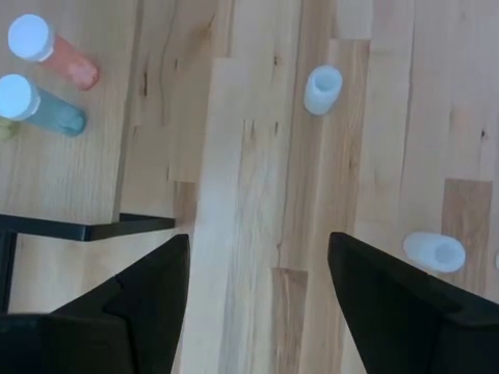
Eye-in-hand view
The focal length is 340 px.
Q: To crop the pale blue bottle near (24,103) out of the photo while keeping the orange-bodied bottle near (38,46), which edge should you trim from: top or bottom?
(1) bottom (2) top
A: (1)
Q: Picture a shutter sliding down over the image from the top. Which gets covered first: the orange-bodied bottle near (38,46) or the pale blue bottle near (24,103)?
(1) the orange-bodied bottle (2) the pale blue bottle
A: (1)
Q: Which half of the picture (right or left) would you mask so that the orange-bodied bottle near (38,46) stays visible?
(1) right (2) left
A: (1)
